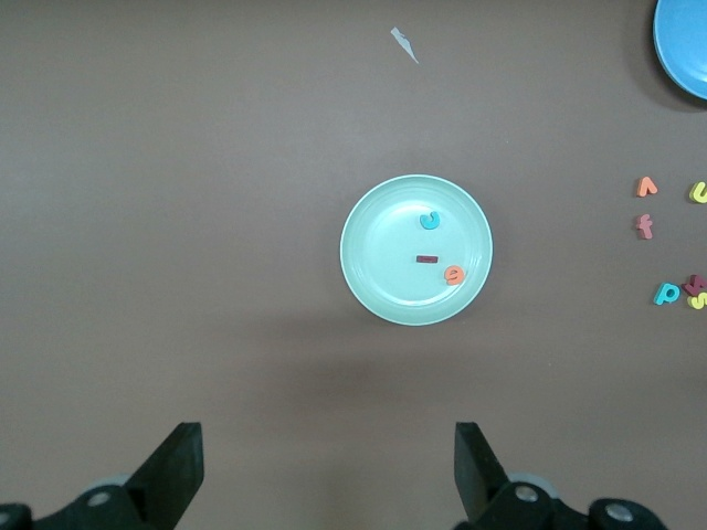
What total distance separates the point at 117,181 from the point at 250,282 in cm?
22.7

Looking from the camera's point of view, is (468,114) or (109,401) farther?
(109,401)

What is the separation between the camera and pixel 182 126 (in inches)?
22.46

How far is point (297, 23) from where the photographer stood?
0.549 m

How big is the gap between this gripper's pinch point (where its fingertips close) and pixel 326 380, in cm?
45.4

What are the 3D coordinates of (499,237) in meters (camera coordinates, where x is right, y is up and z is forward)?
(0.192, 0.043, 0.575)

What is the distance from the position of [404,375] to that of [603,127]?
0.423 metres

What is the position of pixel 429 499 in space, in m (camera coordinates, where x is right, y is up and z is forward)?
(0.106, -0.337, 0.624)

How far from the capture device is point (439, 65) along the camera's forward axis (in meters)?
0.550

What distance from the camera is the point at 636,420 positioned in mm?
599

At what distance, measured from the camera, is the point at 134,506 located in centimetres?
10.3

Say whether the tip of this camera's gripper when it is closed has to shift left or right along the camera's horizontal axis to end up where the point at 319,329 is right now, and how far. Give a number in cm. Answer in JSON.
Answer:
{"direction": "left", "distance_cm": 4.1}

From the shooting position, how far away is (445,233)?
0.570m

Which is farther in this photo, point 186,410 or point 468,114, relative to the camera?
point 186,410

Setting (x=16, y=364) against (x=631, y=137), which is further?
(x=16, y=364)

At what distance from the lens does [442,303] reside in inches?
22.59

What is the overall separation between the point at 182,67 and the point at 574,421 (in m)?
0.724

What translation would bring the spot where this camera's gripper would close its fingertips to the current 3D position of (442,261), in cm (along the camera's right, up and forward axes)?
(12.5, 7.4, 41.1)

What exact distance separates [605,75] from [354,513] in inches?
27.48

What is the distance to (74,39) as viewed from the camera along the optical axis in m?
0.561

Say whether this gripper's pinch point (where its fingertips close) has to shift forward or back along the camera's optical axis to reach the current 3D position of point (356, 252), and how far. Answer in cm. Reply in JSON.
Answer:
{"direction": "forward", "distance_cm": 40.4}

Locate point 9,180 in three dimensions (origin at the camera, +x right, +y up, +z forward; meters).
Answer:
(-0.481, 0.124, 0.587)

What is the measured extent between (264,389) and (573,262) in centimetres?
46.4

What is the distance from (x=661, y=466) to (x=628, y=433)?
0.070 m

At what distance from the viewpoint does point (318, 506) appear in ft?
2.072
